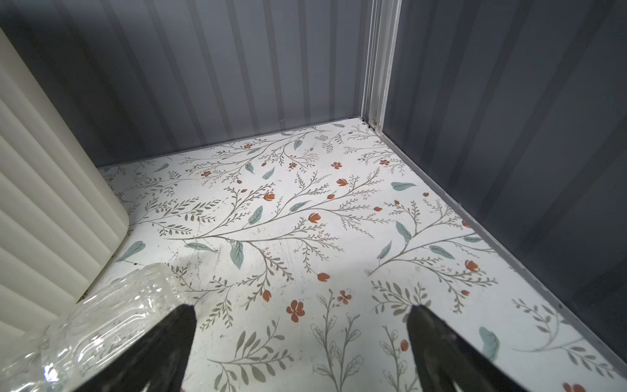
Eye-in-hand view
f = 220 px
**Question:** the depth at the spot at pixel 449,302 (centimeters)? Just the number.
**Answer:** 19.1

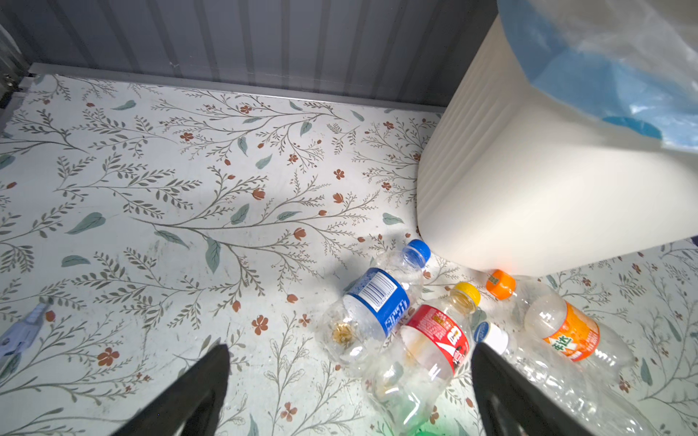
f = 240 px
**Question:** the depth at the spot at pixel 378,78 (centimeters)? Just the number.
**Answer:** 45.6

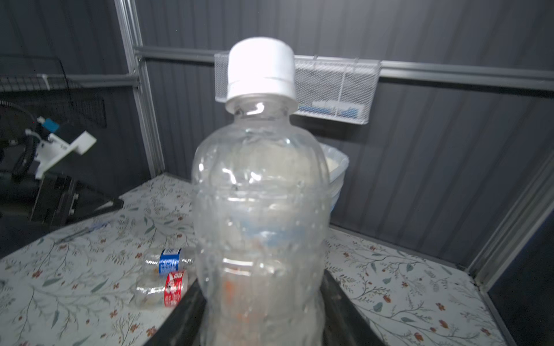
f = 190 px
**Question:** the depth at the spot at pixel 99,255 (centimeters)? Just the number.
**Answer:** 50.3

